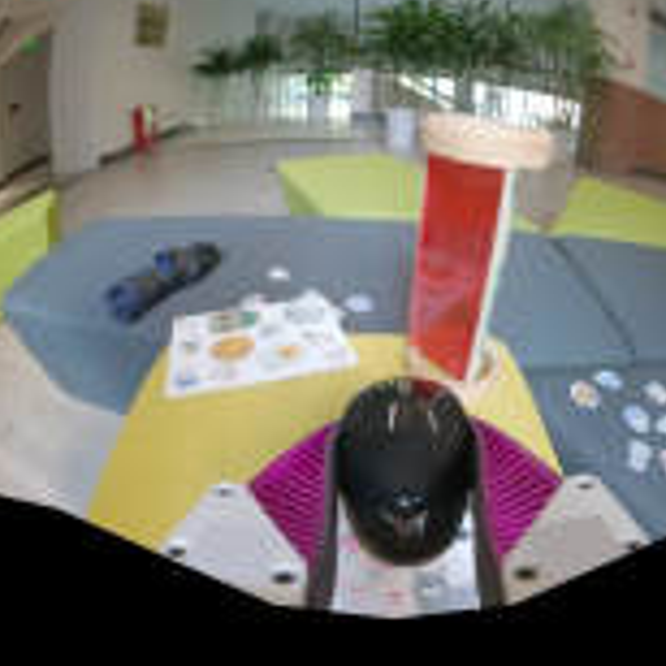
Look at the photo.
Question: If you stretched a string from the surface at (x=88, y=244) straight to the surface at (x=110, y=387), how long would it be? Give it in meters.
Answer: Approximately 0.380 meters.

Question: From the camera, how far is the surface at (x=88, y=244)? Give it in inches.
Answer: Approximately 32.3 inches.

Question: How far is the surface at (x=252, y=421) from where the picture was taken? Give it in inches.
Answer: Approximately 13.7 inches.

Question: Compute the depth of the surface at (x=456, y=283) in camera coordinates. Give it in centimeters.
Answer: Approximately 29.9 centimeters.

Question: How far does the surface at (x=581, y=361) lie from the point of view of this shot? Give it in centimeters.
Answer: Approximately 45.0 centimeters.

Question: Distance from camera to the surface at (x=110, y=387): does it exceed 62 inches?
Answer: No.

